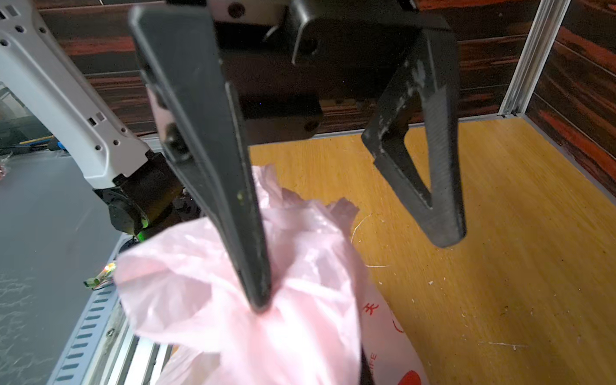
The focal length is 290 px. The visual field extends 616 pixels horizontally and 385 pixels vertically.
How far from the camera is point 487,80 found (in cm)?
66.0

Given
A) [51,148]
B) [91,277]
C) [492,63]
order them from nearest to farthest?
[91,277], [492,63], [51,148]

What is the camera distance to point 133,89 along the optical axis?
26.02 inches

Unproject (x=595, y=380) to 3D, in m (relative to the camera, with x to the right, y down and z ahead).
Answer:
(0.318, 0.195, 0.297)

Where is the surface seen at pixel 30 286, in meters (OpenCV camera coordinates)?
(-0.398, 0.125, 0.477)

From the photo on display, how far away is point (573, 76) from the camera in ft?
1.723

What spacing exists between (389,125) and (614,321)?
1.437ft

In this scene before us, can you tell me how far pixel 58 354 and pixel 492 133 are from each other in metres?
0.807

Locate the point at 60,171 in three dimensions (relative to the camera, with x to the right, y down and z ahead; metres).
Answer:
(-0.506, -0.044, 0.661)

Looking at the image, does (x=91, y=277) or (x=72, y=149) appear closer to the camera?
(x=72, y=149)

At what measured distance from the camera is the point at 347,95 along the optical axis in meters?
0.135

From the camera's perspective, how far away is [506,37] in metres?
0.593

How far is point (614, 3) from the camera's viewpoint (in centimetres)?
42.9

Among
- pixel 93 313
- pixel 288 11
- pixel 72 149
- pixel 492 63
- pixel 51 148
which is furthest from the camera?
pixel 51 148

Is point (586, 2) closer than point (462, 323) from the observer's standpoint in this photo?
No

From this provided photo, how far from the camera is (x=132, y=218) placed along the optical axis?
0.391 m

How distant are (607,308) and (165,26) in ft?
1.744

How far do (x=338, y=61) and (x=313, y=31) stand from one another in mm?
18

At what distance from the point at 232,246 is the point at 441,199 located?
0.250 feet

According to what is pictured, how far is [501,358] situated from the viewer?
12.83 inches

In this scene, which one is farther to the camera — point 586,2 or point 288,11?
point 586,2

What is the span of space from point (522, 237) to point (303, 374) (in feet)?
1.630

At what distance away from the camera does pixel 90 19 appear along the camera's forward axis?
0.569 m
